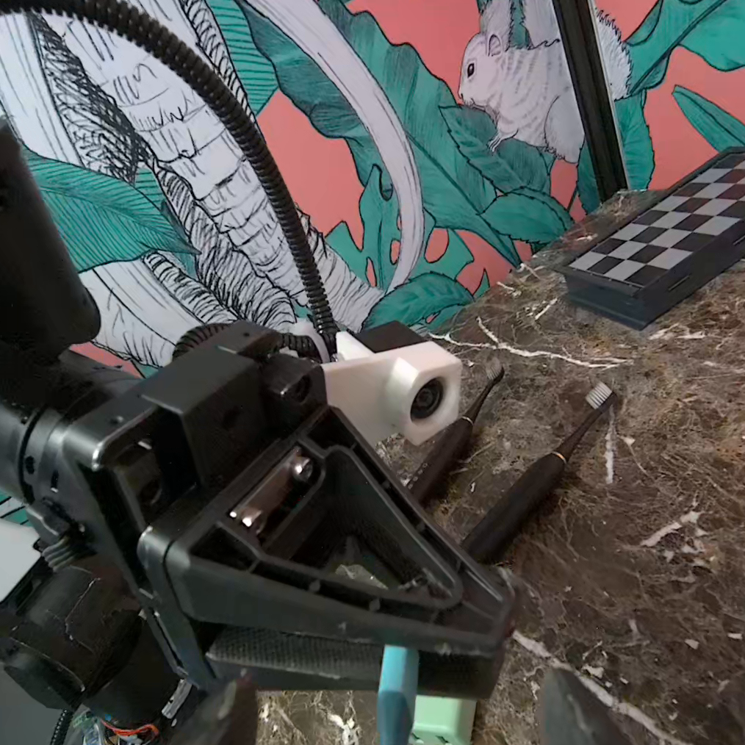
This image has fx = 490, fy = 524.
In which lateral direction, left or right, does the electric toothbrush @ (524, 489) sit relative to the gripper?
For the electric toothbrush @ (524, 489), it's right.
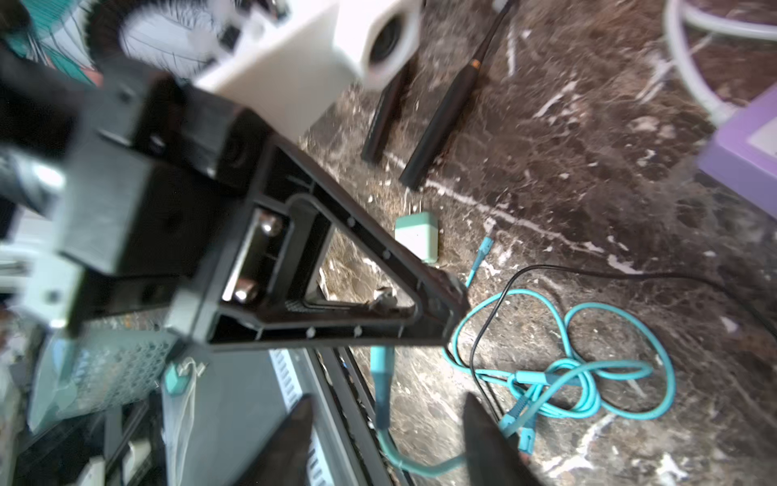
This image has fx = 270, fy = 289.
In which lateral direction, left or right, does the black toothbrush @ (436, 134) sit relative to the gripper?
For the black toothbrush @ (436, 134), it's right.
